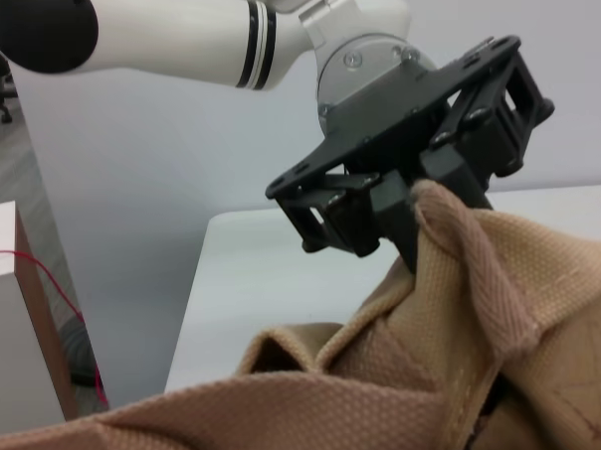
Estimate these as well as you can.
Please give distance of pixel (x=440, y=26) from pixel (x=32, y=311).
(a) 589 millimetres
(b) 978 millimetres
(b) 978 millimetres
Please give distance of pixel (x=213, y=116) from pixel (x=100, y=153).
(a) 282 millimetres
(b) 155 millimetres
(b) 155 millimetres
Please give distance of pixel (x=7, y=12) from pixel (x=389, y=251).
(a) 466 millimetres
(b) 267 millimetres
(a) 466 millimetres
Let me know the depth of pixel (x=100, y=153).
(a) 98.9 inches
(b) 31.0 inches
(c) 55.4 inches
(b) 31.0 inches
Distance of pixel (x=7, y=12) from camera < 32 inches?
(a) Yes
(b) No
(a) Yes
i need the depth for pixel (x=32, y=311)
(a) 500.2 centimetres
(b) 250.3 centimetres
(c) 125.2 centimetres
(c) 125.2 centimetres
